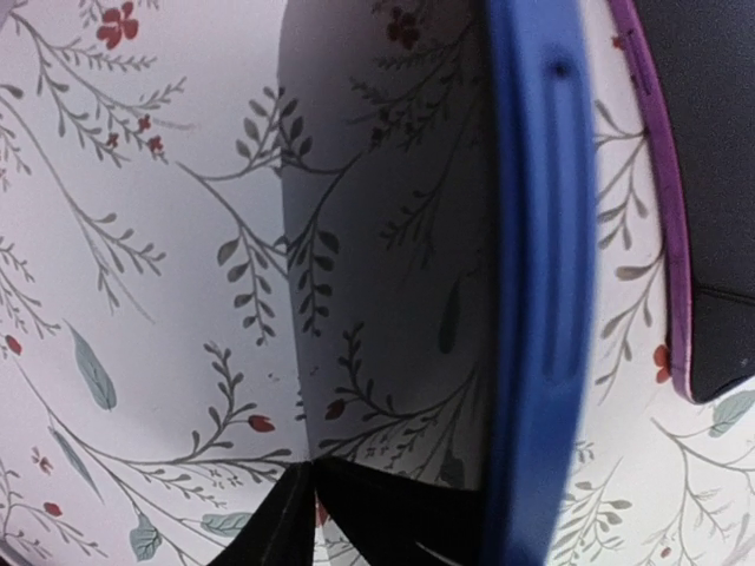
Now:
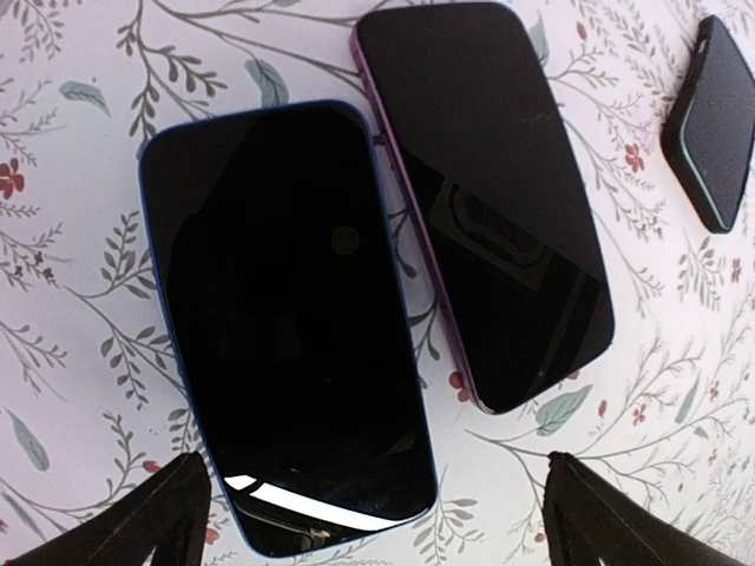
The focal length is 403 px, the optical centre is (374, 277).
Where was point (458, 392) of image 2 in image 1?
[658, 370]
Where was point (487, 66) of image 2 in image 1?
out of view
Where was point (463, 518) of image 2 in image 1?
[612, 522]
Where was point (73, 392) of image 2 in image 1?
[166, 310]
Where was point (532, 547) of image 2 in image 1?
[655, 562]
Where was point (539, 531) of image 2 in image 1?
[669, 545]
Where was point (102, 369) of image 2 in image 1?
[214, 282]
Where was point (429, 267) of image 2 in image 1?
[670, 207]
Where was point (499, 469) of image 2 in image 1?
[664, 470]
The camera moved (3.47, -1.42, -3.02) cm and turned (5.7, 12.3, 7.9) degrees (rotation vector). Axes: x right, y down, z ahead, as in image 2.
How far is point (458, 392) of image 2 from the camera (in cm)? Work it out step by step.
In image 1: (658, 370)
Lens distortion: too large to triangulate
Estimated depth ~ 13.9 cm
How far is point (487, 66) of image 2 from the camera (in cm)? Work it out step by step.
In image 1: out of view, so can't triangulate
Estimated depth ~ 12.5 cm
